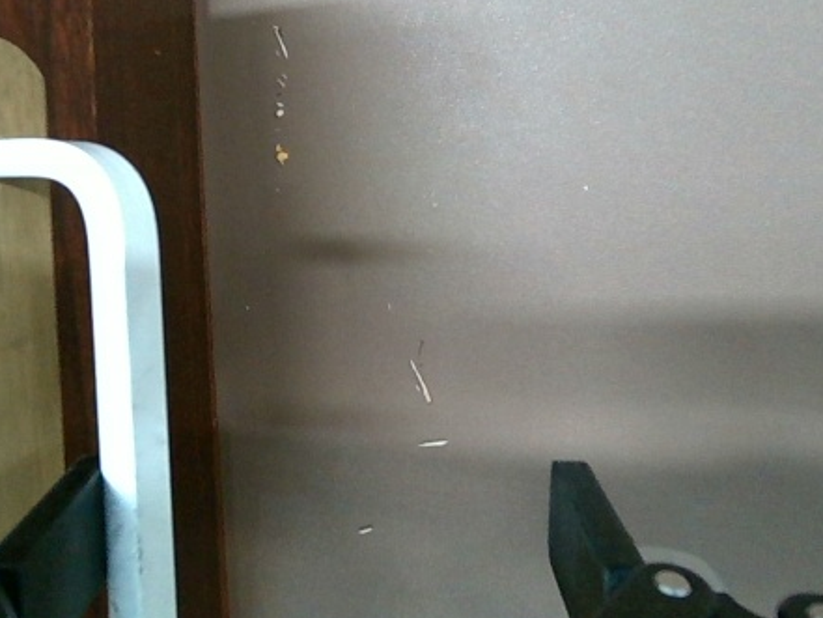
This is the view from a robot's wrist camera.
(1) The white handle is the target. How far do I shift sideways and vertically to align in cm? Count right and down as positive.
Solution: -4.1, -6.8
